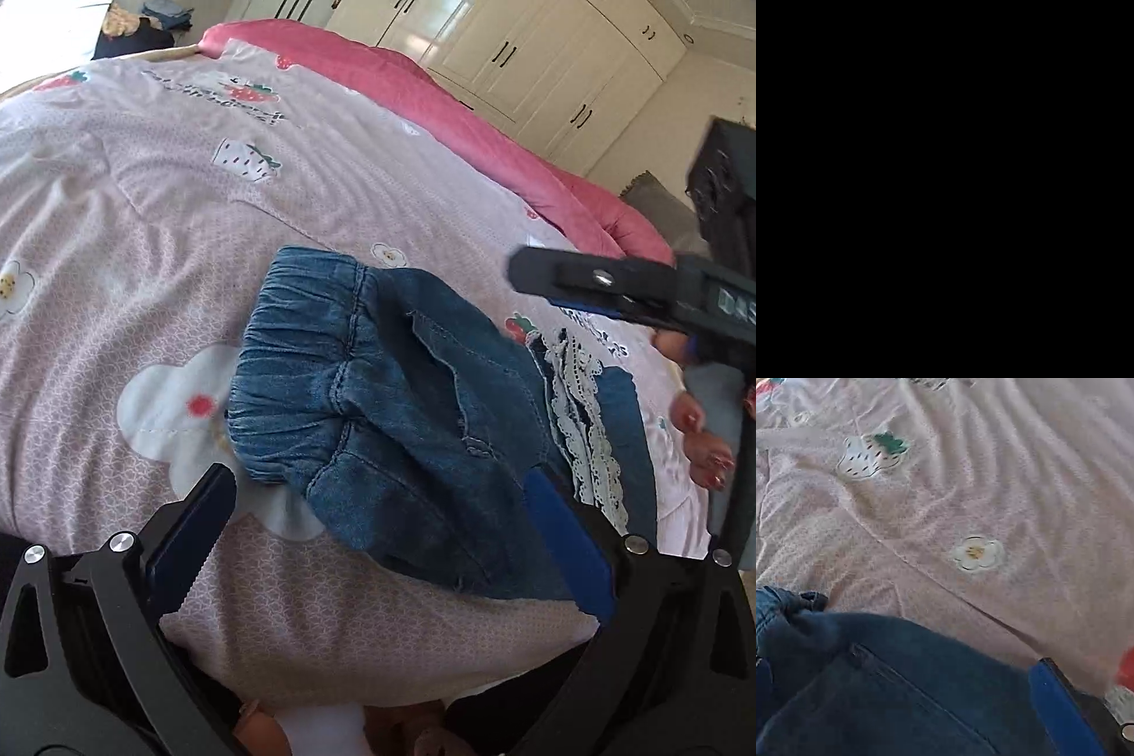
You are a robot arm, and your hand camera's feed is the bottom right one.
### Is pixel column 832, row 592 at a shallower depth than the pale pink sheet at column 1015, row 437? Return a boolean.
true

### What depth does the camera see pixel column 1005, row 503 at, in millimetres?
Somewhere near 262 mm.

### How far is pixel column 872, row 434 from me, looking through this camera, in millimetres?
Roughly 324 mm from the viewpoint.

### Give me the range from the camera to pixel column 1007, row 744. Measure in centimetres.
Roughly 14.7 cm from the viewpoint.

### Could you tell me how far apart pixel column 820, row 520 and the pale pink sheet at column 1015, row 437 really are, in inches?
Approximately 7.6 in.

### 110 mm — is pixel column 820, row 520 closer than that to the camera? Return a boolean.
false

